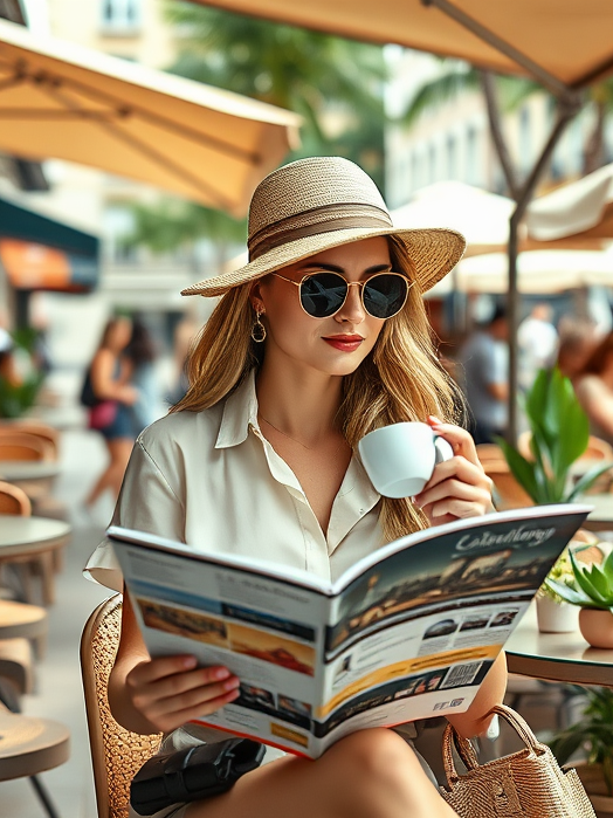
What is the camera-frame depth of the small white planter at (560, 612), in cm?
289.0
